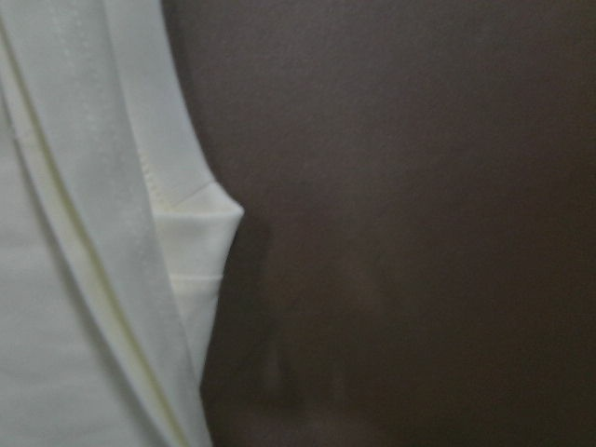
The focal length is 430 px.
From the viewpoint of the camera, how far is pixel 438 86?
0.163 metres

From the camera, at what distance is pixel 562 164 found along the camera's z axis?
6.87 inches

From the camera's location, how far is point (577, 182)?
176 millimetres

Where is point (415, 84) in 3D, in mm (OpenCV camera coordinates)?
(44, -52, 161)

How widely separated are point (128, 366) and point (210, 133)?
3.20 inches

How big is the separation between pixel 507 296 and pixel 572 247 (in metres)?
0.035

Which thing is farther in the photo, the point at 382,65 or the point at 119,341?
the point at 382,65

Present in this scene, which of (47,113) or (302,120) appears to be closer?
(47,113)

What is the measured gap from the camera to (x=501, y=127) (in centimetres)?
16.9

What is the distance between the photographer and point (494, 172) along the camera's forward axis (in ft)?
0.553

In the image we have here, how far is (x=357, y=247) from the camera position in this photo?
6.22 inches

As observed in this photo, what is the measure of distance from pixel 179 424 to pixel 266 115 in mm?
108

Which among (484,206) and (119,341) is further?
(484,206)

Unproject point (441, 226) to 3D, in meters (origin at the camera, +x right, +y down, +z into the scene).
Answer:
(0.055, 0.002, 0.165)

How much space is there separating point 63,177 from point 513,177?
162mm

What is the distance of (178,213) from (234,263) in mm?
25

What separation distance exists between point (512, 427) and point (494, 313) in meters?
0.048

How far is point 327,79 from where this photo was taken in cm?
15.5

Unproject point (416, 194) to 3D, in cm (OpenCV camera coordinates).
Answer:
(4.4, -1.1, 16.2)

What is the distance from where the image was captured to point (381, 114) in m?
0.159

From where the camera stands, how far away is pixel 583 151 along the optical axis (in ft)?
0.579
